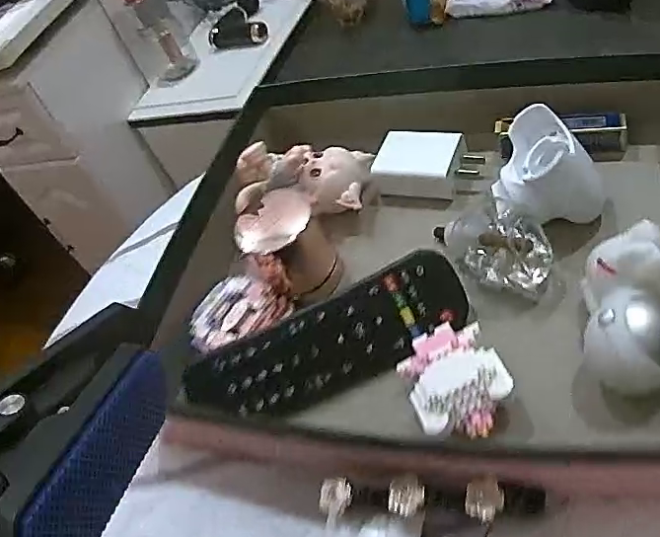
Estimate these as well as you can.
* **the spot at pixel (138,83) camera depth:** 118.4 cm
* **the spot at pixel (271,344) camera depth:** 30.1 cm
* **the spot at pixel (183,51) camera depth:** 114.0 cm
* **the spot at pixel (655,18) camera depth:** 85.6 cm
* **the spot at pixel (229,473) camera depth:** 30.1 cm
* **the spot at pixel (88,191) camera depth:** 114.1 cm
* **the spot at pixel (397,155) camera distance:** 36.3 cm
